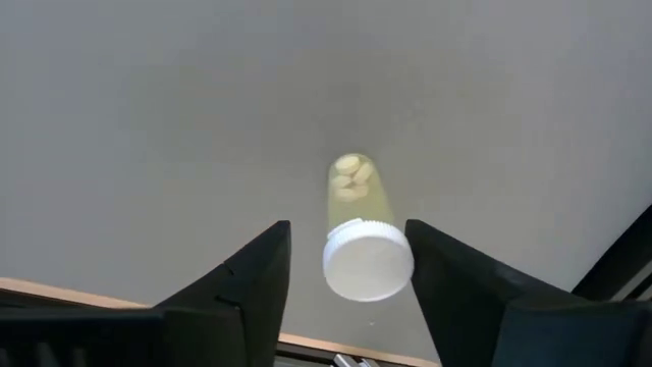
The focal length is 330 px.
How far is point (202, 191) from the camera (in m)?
0.15
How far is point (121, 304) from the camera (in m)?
0.19
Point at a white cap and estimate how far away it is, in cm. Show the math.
Location: (368, 254)
Edge pixels: (323, 259), (413, 259)
Span in the image = 413 − 323 = 90 px
Real span ≈ 2.5 cm
Depth = focal length × real span / span in the image = 330 × 2.5 / 90 = 9.2 cm
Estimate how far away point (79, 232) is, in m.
0.17
